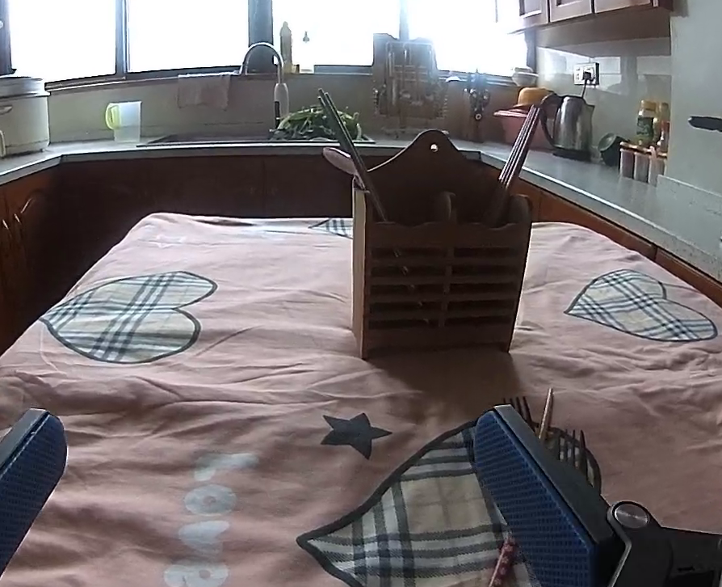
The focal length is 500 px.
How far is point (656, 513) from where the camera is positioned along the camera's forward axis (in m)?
0.250

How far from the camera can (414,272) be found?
404 millimetres

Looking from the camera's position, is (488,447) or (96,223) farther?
(96,223)

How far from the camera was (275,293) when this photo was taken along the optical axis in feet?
1.730

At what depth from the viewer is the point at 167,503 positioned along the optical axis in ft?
0.808

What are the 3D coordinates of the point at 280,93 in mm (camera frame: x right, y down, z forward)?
(-298, -789, 1841)

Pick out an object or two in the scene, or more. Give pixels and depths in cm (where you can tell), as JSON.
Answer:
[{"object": "slatted wooden utensil holder", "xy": [439, 263], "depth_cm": 40.5}, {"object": "forks", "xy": [564, 441], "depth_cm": 32.0}, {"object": "sink", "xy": [265, 137]}]

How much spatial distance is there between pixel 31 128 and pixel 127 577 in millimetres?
1810

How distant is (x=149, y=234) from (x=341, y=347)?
43.1 cm

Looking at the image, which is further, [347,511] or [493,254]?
[493,254]

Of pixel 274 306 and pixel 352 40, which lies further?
pixel 352 40

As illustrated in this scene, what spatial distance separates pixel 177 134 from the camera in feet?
6.265

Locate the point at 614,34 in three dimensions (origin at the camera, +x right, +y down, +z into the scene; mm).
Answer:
(926, -853, 1397)

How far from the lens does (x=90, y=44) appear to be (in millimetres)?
1934

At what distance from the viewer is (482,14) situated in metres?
2.008

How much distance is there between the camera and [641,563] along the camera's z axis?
0.195 ft

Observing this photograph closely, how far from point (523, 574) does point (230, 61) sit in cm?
231.5

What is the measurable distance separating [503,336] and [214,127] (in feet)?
6.019
